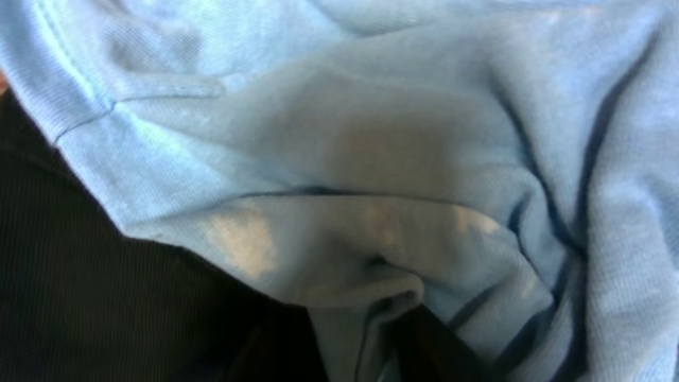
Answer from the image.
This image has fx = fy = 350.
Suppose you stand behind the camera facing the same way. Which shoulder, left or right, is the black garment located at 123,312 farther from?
right
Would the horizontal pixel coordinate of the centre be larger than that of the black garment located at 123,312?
yes
